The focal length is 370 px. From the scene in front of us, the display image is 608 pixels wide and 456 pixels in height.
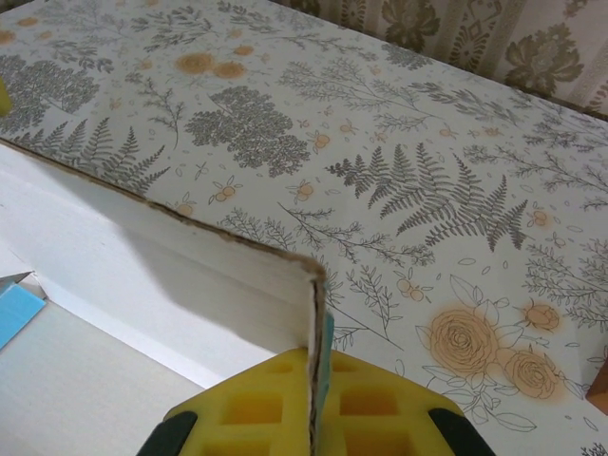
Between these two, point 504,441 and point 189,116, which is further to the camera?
point 189,116

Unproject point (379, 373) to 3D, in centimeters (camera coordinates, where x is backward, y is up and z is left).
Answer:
(-7.6, -3.0, -1.5)

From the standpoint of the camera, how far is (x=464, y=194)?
292mm

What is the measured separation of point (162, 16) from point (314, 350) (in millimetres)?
507

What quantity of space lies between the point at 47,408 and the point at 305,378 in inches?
8.09

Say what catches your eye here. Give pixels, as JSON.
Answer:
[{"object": "paper box", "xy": [143, 257]}]

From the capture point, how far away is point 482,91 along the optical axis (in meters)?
0.365

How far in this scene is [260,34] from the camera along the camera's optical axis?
42.7cm

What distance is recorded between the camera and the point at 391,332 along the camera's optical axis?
0.230m

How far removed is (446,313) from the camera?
0.777 ft

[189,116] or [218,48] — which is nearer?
[189,116]

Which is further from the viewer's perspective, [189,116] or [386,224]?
[189,116]

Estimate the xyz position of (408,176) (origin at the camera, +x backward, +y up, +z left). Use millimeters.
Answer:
(-303, 42, -83)

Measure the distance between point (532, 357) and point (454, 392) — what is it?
5.5cm

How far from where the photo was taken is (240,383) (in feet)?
0.239

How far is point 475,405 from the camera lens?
0.206 meters

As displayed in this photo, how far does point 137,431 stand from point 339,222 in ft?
0.593

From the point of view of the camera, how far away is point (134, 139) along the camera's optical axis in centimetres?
32.9
